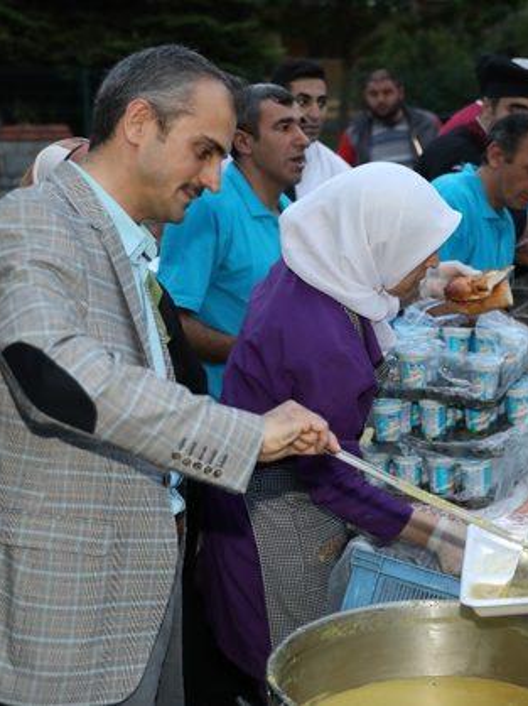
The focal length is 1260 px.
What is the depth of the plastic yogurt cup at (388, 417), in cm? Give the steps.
Opposite edges: (387, 397), (387, 442)
Real size ≈ 11.2 cm
Size in pixels = 442 - 397 = 45 px
Distance = focal length × real size / size in pixels = 1260 × 11.2 / 45 = 313.6 cm
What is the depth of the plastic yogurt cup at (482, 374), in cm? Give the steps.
Opposite edges: (485, 352), (485, 401)
Real size ≈ 12.4 cm
Size in pixels = 401 - 352 = 49 px
Distance = focal length × real size / size in pixels = 1260 × 12.4 / 49 = 318.9 cm
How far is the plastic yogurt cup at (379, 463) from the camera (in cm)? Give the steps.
Opposite edges: (374, 447), (374, 484)
Real size ≈ 9.3 cm
Size in pixels = 484 - 447 = 37 px
Distance = focal length × real size / size in pixels = 1260 × 9.3 / 37 = 316.7 cm
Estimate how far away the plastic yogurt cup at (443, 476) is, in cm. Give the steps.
Opposite edges: (441, 455), (441, 496)
Real size ≈ 10.1 cm
Size in pixels = 496 - 455 = 41 px
Distance = focal length × real size / size in pixels = 1260 × 10.1 / 41 = 310.4 cm
